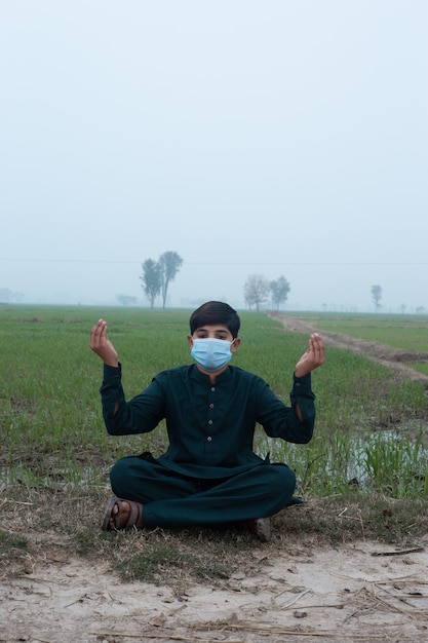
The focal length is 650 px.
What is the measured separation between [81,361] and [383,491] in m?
8.17

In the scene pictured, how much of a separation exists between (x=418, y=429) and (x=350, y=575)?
413 cm

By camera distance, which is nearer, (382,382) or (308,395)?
(308,395)

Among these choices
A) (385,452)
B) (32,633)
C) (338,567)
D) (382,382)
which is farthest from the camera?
(382,382)

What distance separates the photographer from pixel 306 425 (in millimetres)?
3197

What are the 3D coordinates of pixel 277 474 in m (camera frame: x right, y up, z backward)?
(0.33, -0.78, -3.32)

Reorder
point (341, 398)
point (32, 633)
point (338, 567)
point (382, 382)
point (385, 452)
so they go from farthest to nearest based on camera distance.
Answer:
point (382, 382) > point (341, 398) > point (385, 452) > point (338, 567) > point (32, 633)

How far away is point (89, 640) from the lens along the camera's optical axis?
2248 mm

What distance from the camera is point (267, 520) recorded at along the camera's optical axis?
3281 mm

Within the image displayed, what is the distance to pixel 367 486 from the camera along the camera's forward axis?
14.8 ft

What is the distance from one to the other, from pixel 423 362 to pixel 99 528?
40.4 feet

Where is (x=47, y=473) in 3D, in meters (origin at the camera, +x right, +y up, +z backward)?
(-1.17, -1.06, -4.55)

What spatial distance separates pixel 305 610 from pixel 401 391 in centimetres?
664

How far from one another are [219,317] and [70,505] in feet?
4.52

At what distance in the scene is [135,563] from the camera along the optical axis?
2879 millimetres

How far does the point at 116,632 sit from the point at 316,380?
789 cm

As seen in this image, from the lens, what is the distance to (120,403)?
10.8ft

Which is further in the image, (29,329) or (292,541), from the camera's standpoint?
(29,329)

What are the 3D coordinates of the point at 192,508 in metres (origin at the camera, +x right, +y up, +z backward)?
(-0.11, -0.95, -3.28)

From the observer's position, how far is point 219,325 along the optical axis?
11.3ft

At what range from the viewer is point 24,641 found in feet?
7.29

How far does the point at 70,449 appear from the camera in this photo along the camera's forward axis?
17.8 feet

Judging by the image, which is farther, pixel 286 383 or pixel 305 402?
pixel 286 383
